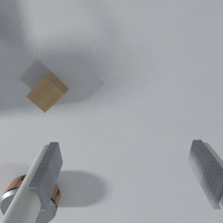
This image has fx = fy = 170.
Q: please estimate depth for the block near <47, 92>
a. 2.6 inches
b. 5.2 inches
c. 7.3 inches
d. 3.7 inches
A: c. 7.3 inches
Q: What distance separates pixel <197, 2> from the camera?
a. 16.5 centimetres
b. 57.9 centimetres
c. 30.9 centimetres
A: a. 16.5 centimetres
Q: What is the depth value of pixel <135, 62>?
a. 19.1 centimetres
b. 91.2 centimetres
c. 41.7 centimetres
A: a. 19.1 centimetres
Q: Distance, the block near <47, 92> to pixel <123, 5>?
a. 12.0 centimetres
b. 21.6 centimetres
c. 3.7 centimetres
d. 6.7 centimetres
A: a. 12.0 centimetres
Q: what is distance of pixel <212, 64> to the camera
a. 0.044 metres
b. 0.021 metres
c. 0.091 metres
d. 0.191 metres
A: d. 0.191 metres
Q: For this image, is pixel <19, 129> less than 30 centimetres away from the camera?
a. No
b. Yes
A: b. Yes
